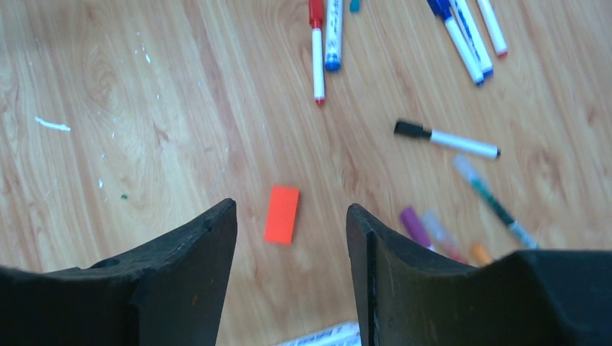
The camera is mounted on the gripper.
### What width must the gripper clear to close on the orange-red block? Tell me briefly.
24 mm wide.

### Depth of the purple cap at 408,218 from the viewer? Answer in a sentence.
Its depth is about 285 mm.

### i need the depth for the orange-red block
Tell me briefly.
Around 277 mm.

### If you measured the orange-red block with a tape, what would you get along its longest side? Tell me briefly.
around 50 mm

